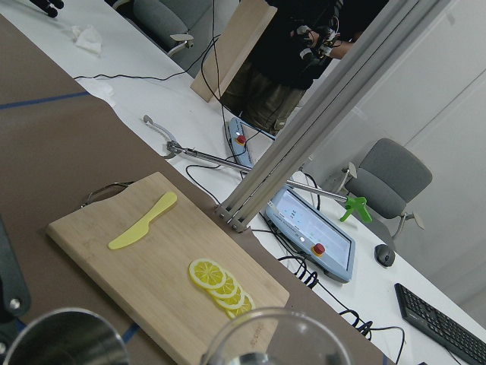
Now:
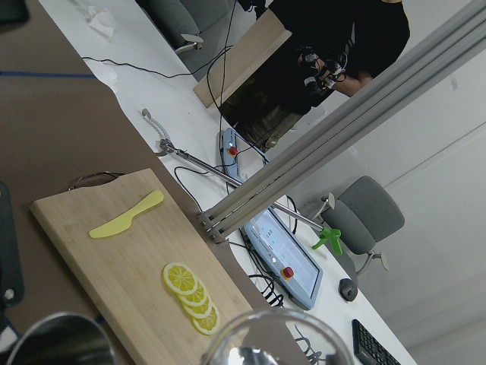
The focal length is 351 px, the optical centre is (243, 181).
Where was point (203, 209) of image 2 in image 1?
[220, 202]
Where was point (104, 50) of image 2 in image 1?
[95, 66]
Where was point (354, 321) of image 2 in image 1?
[396, 285]
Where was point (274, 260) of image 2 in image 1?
[302, 239]
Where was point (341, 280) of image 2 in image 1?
[376, 247]
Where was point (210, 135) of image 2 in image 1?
[216, 128]
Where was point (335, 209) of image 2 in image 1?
[358, 178]
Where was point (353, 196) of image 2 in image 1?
[374, 161]
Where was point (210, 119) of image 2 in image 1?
[213, 112]
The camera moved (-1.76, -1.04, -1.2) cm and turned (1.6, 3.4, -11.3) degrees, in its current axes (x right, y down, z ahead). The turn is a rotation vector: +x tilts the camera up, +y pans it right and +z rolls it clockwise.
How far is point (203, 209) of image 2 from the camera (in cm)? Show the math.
In image 1: (220, 202)
Lens distortion: small
Corrected for the turn = (220, 202) rotated by (-1.6, -3.4, 11.3) degrees = (194, 205)
Parallax in x = 194 − 203 = -9 px, too small to triangulate
Depth ≈ 92.1 cm
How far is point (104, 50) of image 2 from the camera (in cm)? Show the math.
In image 1: (95, 66)
Lens distortion: small
Corrected for the turn = (95, 66) rotated by (-1.6, -3.4, 11.3) degrees = (97, 45)
Parallax in x = 97 − 104 = -7 px, too small to triangulate
Depth ≈ 102.3 cm
